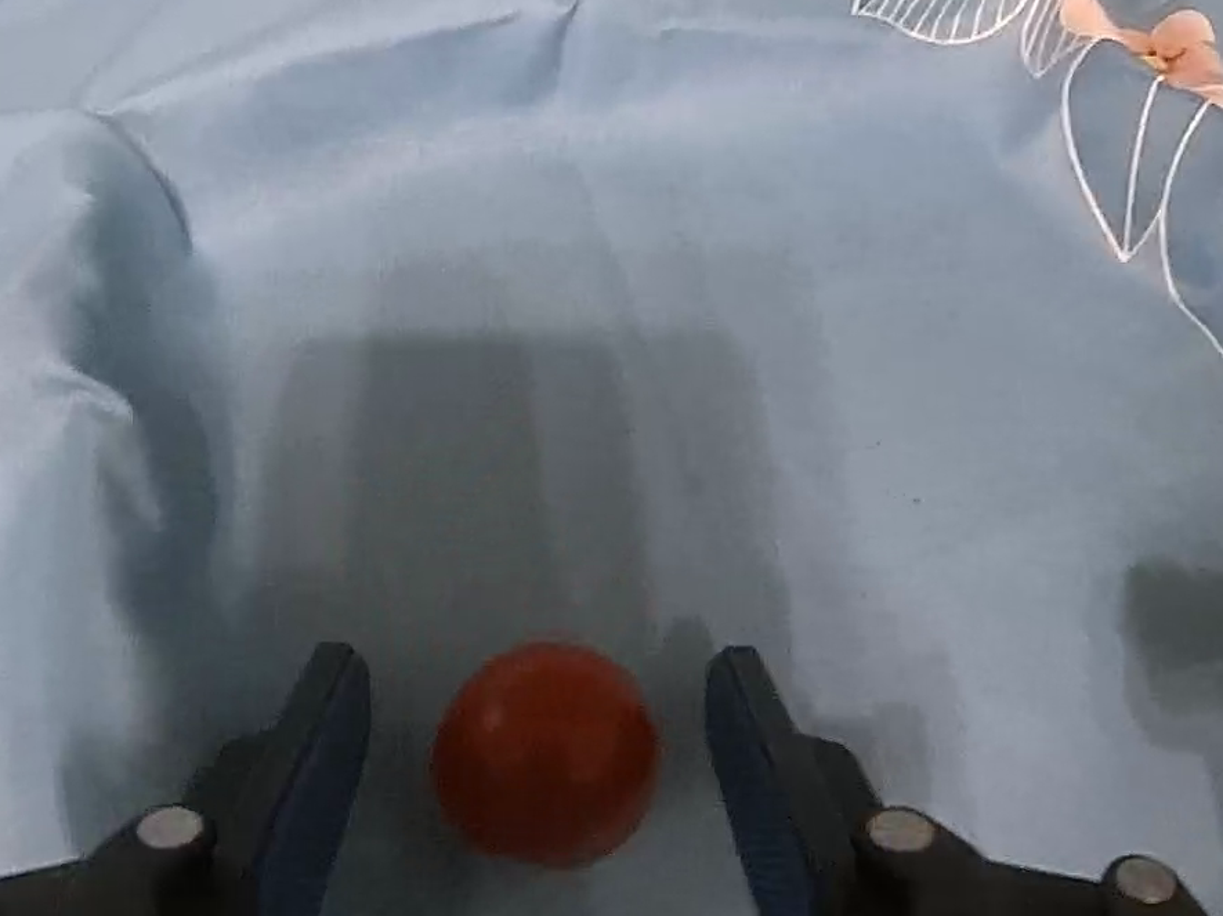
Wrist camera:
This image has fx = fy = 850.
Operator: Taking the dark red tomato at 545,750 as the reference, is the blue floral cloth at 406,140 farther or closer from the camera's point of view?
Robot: Farther.
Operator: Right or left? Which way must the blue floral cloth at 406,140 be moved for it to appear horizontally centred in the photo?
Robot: Right.
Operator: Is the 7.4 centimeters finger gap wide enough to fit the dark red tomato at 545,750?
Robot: Yes.
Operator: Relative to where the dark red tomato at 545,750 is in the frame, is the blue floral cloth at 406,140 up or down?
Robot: Up.
